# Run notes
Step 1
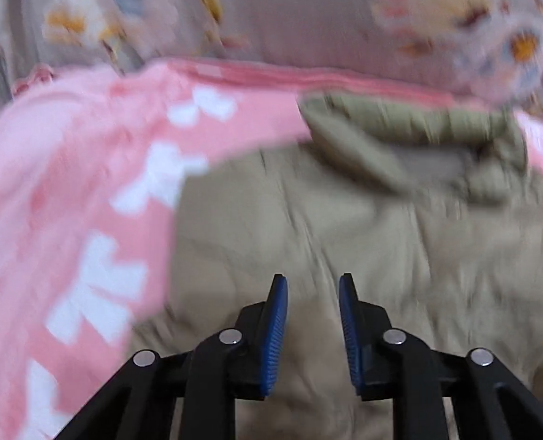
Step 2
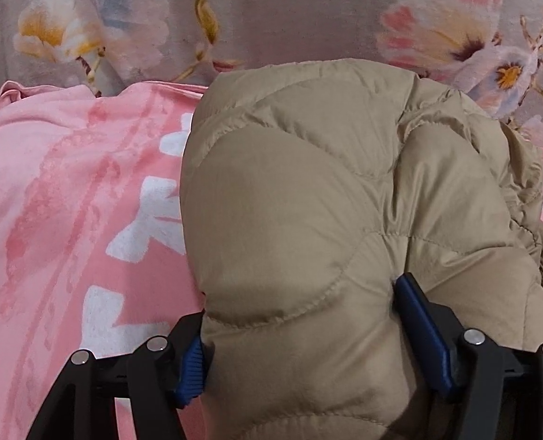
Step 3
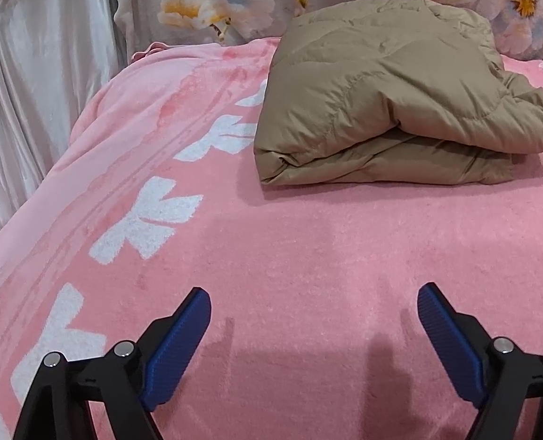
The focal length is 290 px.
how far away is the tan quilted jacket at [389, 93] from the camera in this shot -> It's 6.2 inches away.
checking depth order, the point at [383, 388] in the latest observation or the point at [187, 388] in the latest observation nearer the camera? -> The point at [383, 388] in the latest observation, it seems.
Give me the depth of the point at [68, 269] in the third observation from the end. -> Roughly 9.3 inches from the viewpoint.
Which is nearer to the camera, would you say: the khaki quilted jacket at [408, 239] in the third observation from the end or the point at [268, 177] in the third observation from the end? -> Should be the khaki quilted jacket at [408, 239] in the third observation from the end.
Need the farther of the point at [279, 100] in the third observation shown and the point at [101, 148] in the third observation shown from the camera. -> It would be the point at [101, 148] in the third observation shown.
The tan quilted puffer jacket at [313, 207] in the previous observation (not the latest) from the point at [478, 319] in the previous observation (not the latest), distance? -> It's about 3.0 inches.
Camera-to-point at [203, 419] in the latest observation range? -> About 4.6 inches.
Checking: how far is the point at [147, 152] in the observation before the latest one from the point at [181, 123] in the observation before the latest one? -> Approximately 3.0 inches.
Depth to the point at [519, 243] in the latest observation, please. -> About 5.4 inches from the camera.
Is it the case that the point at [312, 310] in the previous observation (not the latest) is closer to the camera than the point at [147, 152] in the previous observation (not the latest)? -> yes
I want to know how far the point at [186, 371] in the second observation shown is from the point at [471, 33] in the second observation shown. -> ~17.8 inches
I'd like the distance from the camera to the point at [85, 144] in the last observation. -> The point at [85, 144] in the last observation sits about 16.8 inches away.
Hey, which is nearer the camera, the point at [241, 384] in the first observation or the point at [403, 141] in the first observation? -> The point at [241, 384] in the first observation sits closer.
